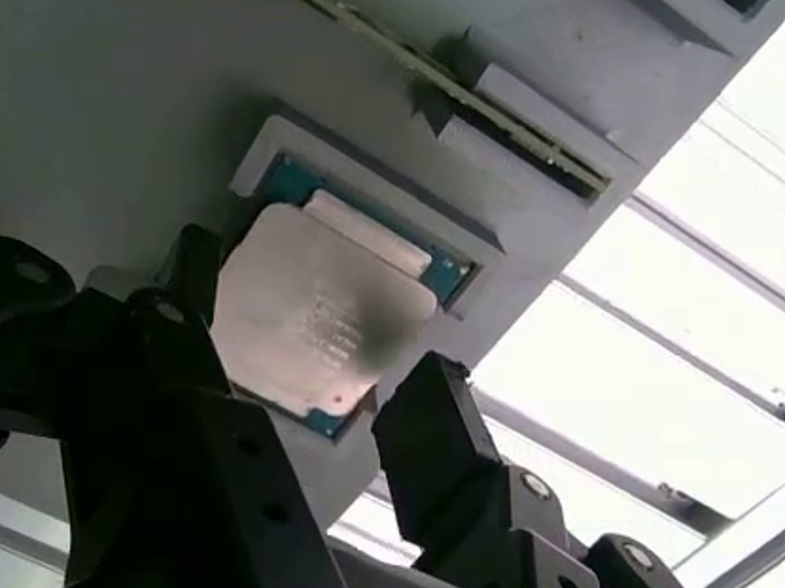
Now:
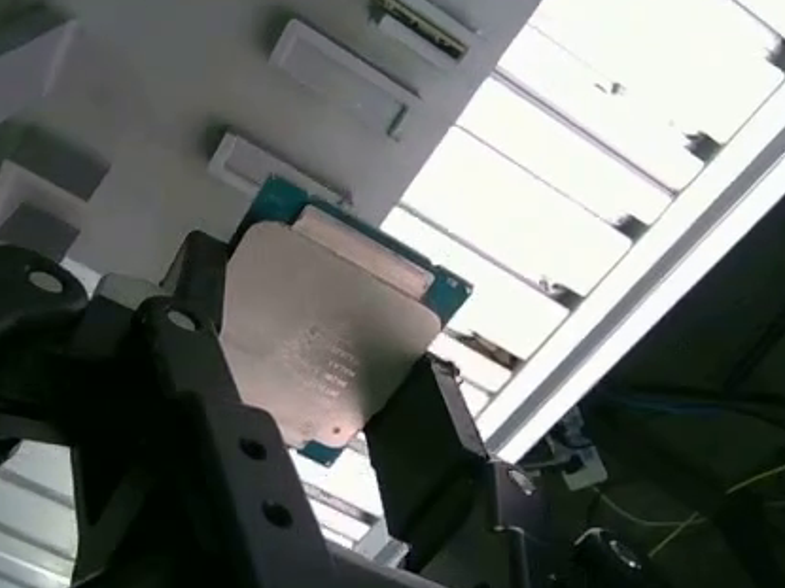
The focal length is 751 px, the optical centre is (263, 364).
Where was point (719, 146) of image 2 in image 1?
out of view
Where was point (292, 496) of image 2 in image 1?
on the gripper
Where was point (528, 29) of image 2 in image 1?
[696, 124]
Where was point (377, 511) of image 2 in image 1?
out of view
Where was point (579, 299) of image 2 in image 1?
[725, 516]
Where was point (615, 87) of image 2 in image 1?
out of view
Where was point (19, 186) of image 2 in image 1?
out of view
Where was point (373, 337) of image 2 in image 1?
moved
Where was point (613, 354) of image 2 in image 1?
out of view
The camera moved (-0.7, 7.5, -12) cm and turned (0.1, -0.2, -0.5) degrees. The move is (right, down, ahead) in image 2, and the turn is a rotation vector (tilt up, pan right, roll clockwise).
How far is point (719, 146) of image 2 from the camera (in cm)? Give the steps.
Match in image 1: out of view, so can't triangulate
Depth by eye ≈ 29.7 cm
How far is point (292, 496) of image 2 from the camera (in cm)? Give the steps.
Match in image 1: it moves with the camera, so can't triangulate
Depth by eye ≈ 8.2 cm
